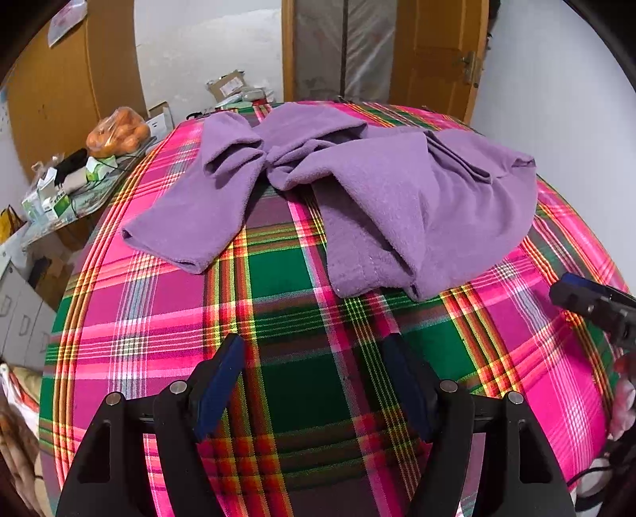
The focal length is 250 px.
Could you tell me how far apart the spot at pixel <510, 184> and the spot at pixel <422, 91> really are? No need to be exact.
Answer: ~129 cm.
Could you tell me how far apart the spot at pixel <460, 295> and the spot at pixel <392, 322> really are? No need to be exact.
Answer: ~6 cm.
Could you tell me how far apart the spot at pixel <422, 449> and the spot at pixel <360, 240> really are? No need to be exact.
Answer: ~12 cm.
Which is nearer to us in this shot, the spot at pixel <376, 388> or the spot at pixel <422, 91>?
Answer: The spot at pixel <376, 388>.
